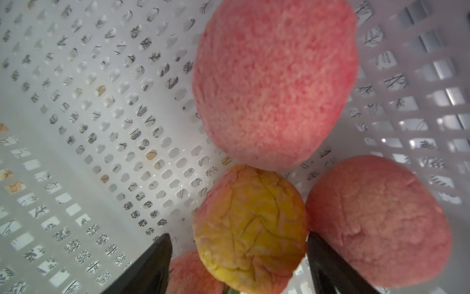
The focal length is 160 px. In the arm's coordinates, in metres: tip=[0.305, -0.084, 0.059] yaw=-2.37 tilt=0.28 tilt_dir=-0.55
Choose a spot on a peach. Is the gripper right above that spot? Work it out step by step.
Peach: pixel (252, 223)
Going straight down, the gripper lands at: (238, 242)
Offset right in the picture: about 0.008 m
Offset up in the picture: about 0.018 m
Picture right, in the arm's axes = (cos(yaw), sin(yaw)) = (cos(-2.37), sin(-2.37)) = (-0.717, -0.697)
Picture up, in the arm's axes = (-sin(yaw), cos(yaw)) = (0.697, -0.717)
Move = offset right * picture right + offset up * picture up = 0.008 * (-0.717, -0.697) + 0.018 * (0.697, -0.717) = (0.007, -0.018) m
Goal = tip + move = (0.305, -0.084) + (0.007, -0.018) = (0.312, -0.102) m
Distance to move = sqrt(0.007^2 + (-0.018)^2) = 0.019 m
Lined up (within 0.02 m)? 0.019 < 0.02, so yes
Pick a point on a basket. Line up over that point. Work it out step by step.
Basket: pixel (76, 127)
Going straight down, the gripper lands at: (238, 242)
Offset right in the picture: about -0.136 m
Offset up in the picture: about 0.057 m
Picture right, in the arm's axes = (cos(yaw), sin(yaw)) = (cos(-2.37), sin(-2.37)) = (-0.717, -0.697)
Picture up, in the arm's axes = (-sin(yaw), cos(yaw)) = (0.697, -0.717)
Move = offset right * picture right + offset up * picture up = -0.136 * (-0.717, -0.697) + 0.057 * (0.697, -0.717) = (0.137, 0.054) m
Goal = tip + move = (0.305, -0.084) + (0.137, 0.054) = (0.442, -0.030) m
Distance to move = sqrt(0.137^2 + 0.054^2) = 0.147 m
Lined up before moving (within 0.02 m)? 0.147 >= 0.02, so no
